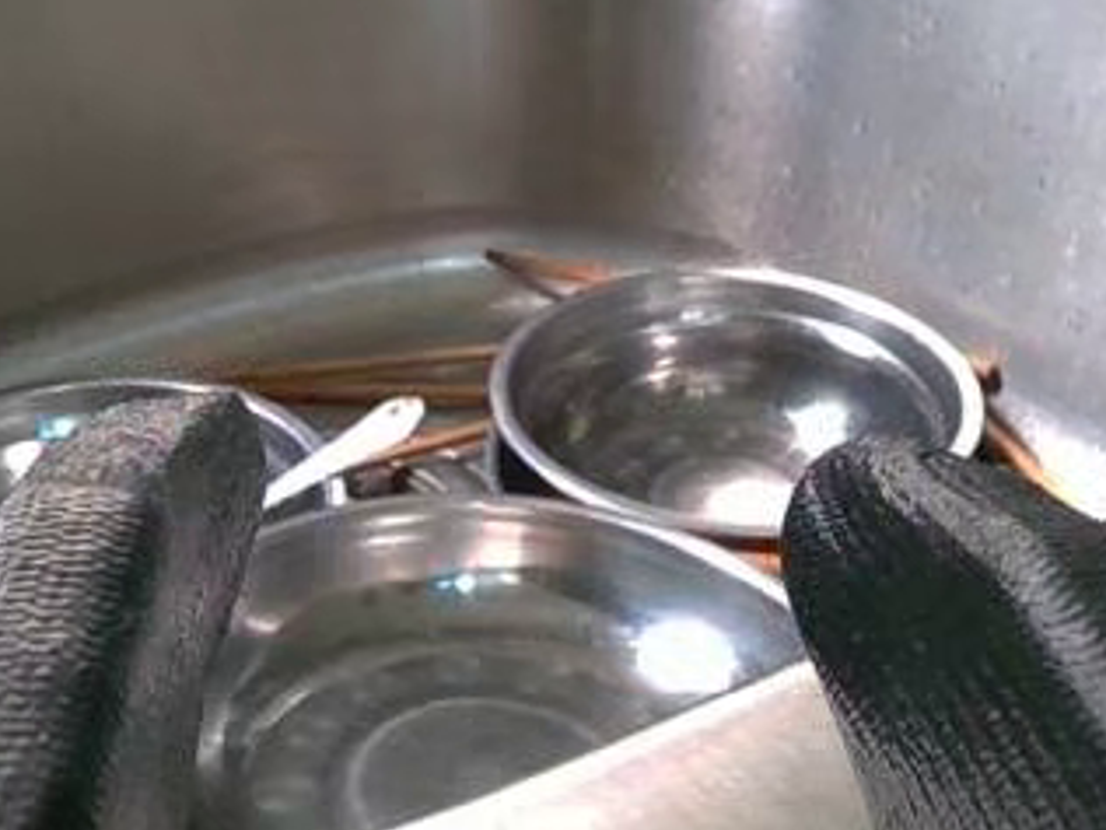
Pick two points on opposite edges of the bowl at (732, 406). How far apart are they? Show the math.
Physical span ≈ 15.6 cm
Edges: (491, 406), (981, 406)
Span in the image = 981 - 491 = 490 px
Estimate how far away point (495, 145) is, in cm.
59.8
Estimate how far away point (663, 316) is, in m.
0.520
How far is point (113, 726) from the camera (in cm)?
6.5
